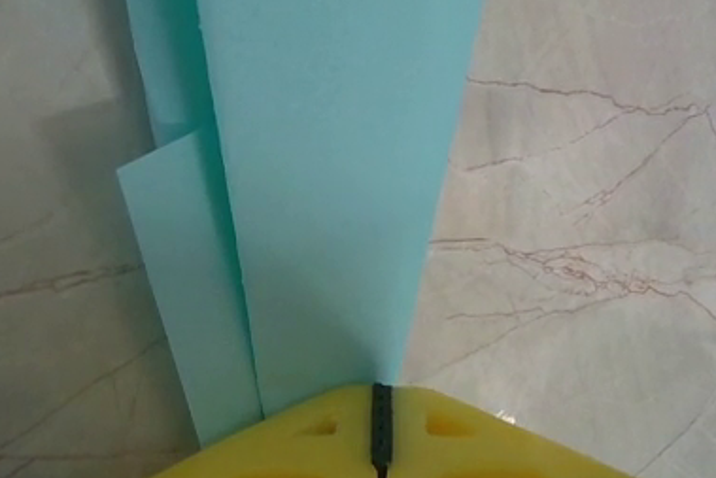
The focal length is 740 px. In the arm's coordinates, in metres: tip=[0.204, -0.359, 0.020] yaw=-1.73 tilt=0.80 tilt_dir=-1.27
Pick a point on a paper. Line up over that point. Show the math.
Paper: at (352, 34)
Going straight down, the gripper lands at: (363, 420)
Offset right in the image ≈ -0.005 m
Offset up in the image ≈ 0.049 m
Image right, in the arm's axes = (cos(yaw), sin(yaw)) = (cos(-1.73), sin(-1.73)) = (-0.159, -0.987)
Image up, in the arm's axes = (-sin(yaw), cos(yaw)) = (0.987, -0.159)
Move = offset right × image right + offset up × image up = -0.005 × (-0.159, -0.987) + 0.049 × (0.987, -0.159) = (0.049, -0.003) m
Target = tip + move = (0.204, -0.359) + (0.049, -0.003) = (0.253, -0.362) m
Distance to move = √(0.049² + (-0.003)²) = 0.049 m
Already lined up (within 0.02 m)? 0.049 ≥ 0.02, so no
